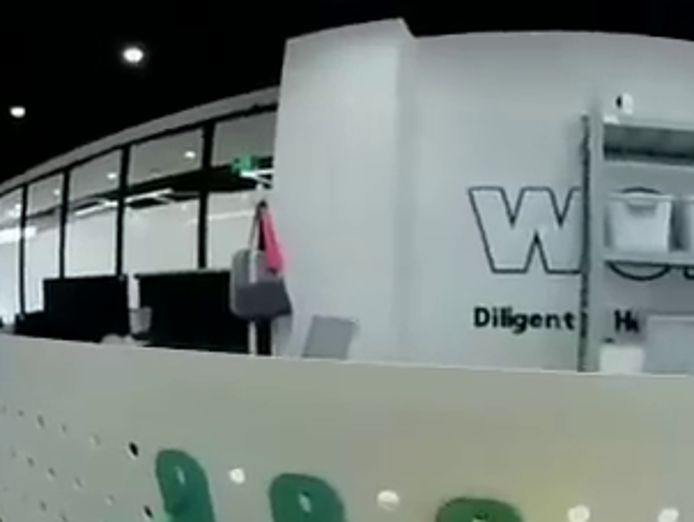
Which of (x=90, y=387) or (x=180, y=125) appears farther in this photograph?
(x=180, y=125)

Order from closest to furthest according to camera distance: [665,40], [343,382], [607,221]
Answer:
1. [343,382]
2. [607,221]
3. [665,40]

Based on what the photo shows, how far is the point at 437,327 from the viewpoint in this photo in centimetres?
256.9

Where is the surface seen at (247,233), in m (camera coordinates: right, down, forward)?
(-0.755, -0.218, 3.603)

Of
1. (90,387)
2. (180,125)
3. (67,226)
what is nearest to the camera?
(90,387)

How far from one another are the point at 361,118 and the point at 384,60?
0.35 meters

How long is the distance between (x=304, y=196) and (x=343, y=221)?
278 millimetres

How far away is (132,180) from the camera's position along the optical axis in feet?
13.86

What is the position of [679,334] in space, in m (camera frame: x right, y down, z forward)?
(1.325, 0.266, 1.610)

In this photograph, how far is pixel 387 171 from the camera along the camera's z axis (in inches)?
96.28

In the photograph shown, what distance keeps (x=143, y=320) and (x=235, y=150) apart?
4.820 ft

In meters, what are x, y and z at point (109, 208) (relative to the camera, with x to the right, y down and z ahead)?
(-2.352, -0.583, 4.350)

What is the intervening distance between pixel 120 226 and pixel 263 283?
8.204ft

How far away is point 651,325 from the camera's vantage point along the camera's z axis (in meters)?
1.71

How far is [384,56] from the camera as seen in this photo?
2493mm

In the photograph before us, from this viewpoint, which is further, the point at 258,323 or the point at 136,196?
the point at 136,196

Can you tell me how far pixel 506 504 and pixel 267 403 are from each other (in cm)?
7.2

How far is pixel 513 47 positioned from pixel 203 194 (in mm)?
2544

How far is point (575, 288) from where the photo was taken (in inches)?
89.50

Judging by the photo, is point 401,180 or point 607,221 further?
point 401,180

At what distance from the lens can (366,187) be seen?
8.149 ft

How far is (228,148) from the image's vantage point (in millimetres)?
3763

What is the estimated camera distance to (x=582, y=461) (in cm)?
10.0
